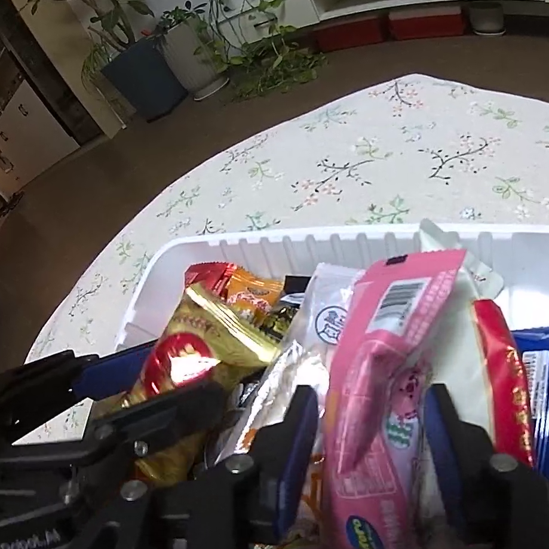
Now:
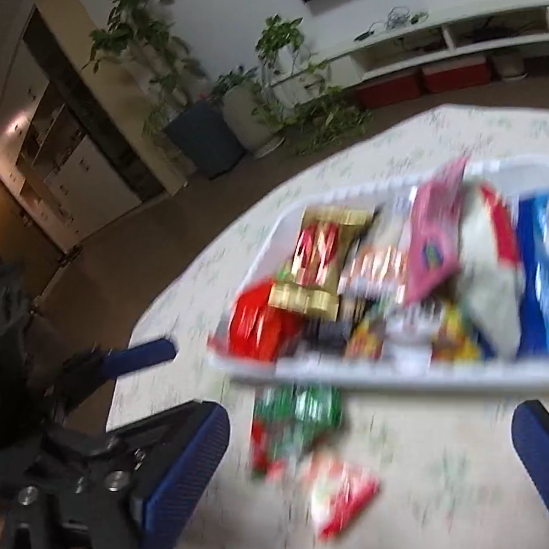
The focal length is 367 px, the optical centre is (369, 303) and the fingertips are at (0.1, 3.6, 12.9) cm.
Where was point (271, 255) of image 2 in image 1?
[136, 330]
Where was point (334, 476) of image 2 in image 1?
out of view
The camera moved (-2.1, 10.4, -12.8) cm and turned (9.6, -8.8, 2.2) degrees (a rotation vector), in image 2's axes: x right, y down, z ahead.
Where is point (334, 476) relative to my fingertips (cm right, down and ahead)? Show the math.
In image 1: out of view, so can't triangulate
Estimated depth: about 18.6 cm
Right of the camera: about -1.9 cm
Down from the camera: about 9.5 cm
From the fingertips = (right, down, depth) - fingertips = (-1.9, 9.5, 18.6) - (0.1, 3.6, 12.9) = (-2.0, 5.9, 5.7) cm
Between the fingers? no
